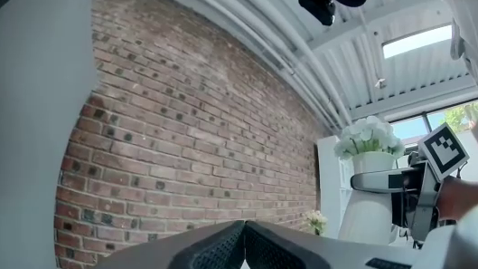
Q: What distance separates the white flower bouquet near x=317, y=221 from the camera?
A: 79.9 cm
